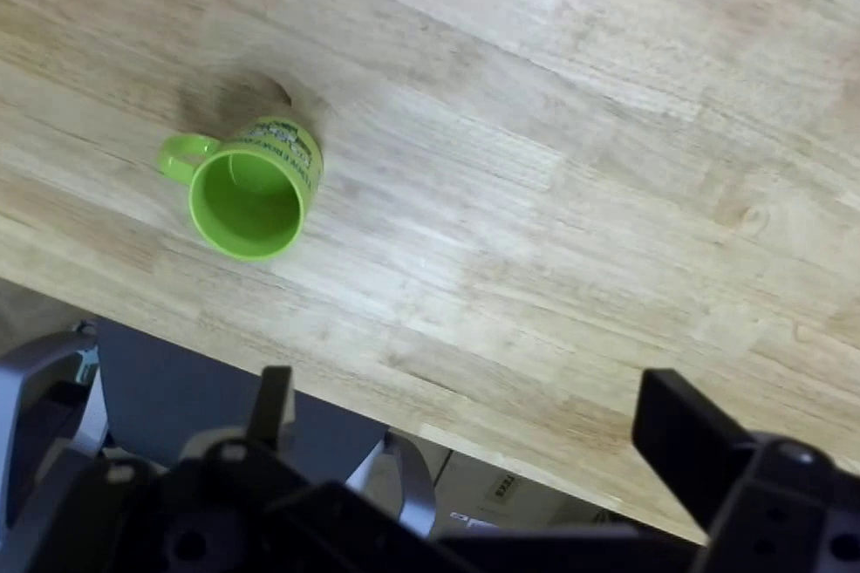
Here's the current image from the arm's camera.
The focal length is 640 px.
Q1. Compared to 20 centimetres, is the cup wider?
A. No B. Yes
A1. A. No

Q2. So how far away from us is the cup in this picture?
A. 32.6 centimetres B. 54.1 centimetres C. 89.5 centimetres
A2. B. 54.1 centimetres

